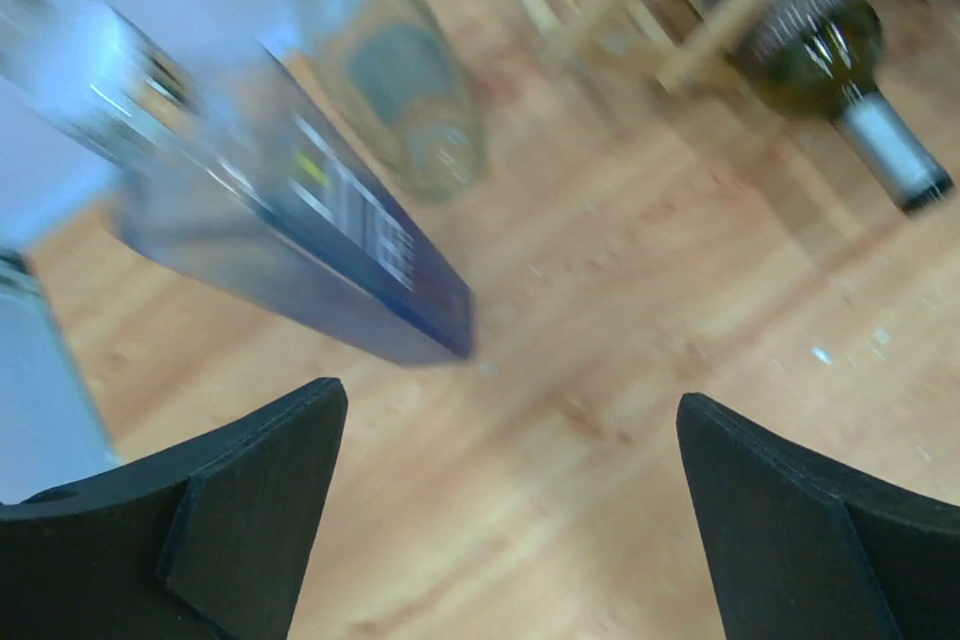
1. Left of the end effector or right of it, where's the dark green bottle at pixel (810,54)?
right
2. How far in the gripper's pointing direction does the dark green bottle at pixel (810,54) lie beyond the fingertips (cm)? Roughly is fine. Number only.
26
